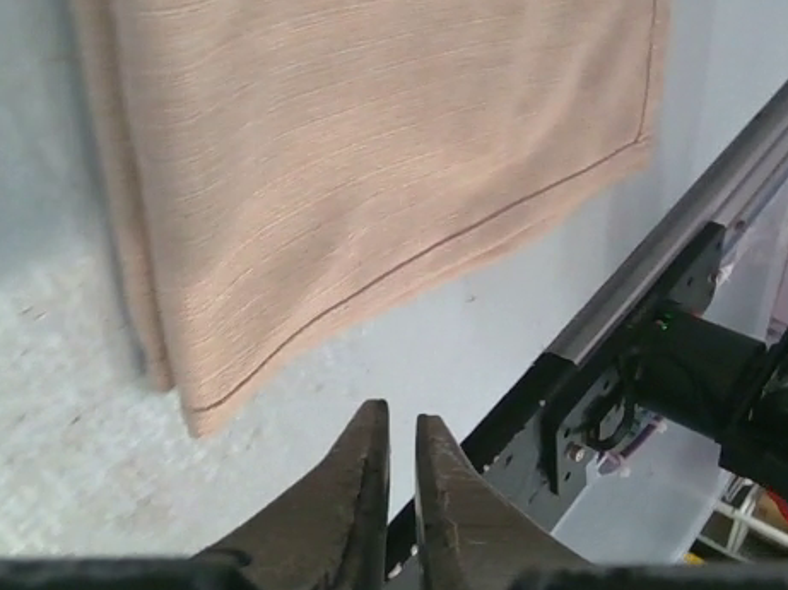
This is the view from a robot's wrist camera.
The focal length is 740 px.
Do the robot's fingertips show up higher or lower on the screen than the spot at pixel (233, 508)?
higher
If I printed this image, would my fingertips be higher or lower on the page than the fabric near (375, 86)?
lower
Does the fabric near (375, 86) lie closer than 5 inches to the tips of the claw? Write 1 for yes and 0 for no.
1
